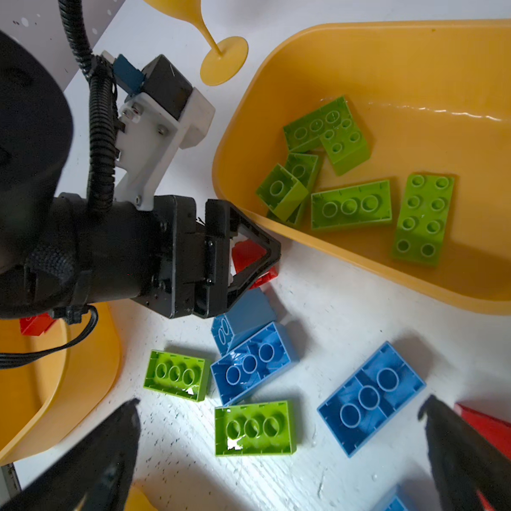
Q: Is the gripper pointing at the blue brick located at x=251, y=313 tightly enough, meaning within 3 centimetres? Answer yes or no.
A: no
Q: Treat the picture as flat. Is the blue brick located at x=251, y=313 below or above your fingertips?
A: In the picture, the blue brick located at x=251, y=313 is above the fingertips.
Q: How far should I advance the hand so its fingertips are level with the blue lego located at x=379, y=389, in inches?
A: 2.6 inches forward.
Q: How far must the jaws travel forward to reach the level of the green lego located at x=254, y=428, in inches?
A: About 3.0 inches along the axis.
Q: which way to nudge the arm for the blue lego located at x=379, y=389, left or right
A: My answer: right.
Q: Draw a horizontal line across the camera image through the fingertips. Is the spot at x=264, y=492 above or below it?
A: The spot at x=264, y=492 appears below the fingertips in the camera image.
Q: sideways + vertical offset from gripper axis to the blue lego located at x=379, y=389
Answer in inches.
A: To line the gripper up with the blue lego located at x=379, y=389 in its own frame, it should move 2.5 inches right and 2.8 inches down.
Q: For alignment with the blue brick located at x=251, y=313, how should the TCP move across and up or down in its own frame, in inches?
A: The gripper should go 0.9 inches left and 2.3 inches down.
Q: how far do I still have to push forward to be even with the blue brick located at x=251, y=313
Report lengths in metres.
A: Something like 0.123 metres.
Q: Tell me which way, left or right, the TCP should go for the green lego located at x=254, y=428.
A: Should be left.
